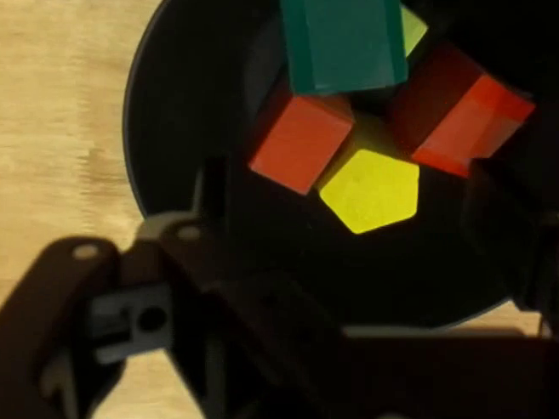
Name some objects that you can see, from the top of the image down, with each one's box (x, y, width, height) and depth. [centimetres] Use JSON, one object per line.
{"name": "yellow block", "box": [401, 5, 26, 52], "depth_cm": 24.2}
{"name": "red block", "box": [386, 43, 148, 134], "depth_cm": 22.8}
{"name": "red block", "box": [249, 82, 105, 113], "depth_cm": 23.8}
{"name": "yellow block", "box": [317, 113, 102, 121], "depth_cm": 24.3}

